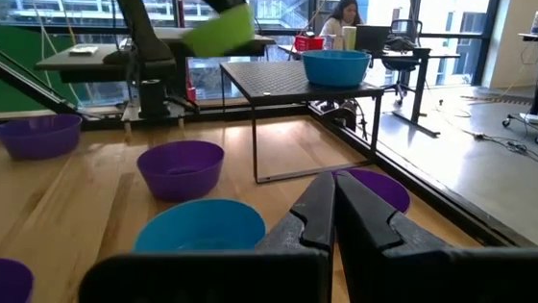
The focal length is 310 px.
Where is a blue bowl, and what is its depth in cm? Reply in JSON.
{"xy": [335, 67], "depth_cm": 48.4}
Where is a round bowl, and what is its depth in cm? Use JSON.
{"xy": [206, 224], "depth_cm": 34.4}
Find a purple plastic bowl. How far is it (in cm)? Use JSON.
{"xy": [180, 164], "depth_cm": 49.9}
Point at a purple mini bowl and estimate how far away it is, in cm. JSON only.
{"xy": [13, 277], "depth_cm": 25.0}
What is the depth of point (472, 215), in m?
0.394
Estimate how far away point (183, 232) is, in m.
0.333
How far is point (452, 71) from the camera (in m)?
4.568
